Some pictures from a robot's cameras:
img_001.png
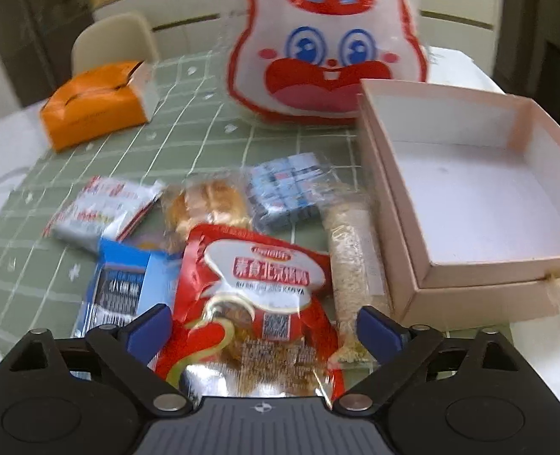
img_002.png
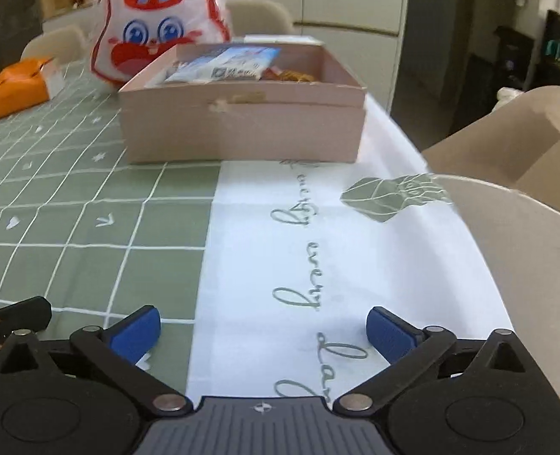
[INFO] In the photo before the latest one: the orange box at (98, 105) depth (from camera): 13.1 inches
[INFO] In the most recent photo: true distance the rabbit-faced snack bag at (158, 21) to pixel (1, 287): 14.3 inches
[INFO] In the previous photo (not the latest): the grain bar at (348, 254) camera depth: 7.2 inches
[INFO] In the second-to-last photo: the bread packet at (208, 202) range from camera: 8.4 inches
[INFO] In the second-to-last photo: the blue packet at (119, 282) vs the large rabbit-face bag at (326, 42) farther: the large rabbit-face bag
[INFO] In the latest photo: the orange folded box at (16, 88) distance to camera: 14.5 inches
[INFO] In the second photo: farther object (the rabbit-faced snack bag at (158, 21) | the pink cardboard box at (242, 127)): the rabbit-faced snack bag
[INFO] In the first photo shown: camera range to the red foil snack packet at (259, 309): 5.9 inches
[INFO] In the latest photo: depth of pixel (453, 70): 91.8 inches
